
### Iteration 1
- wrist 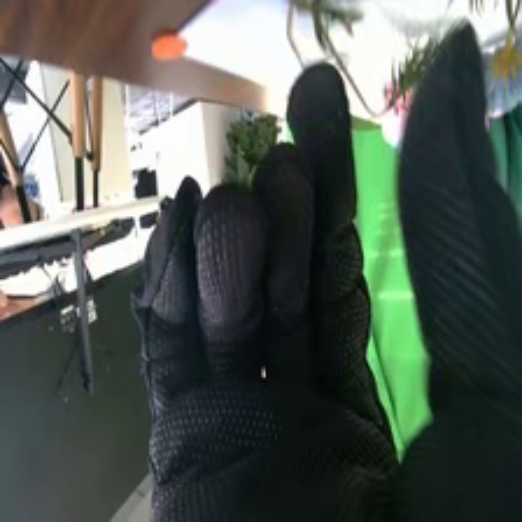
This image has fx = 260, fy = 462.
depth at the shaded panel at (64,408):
57 cm
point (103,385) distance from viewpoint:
64 cm

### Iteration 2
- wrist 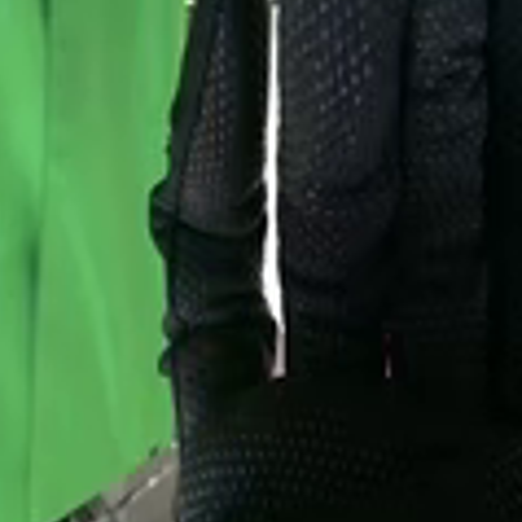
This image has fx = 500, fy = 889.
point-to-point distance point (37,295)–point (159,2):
52 cm
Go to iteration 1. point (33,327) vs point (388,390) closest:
point (33,327)
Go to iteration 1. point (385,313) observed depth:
133 cm
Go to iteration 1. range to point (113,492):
64 cm
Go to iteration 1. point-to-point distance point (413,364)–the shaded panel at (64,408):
134 cm
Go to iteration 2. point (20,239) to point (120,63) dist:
34 cm
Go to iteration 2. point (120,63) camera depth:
131 cm
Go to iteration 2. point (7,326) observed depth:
137 cm
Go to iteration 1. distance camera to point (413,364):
125 cm
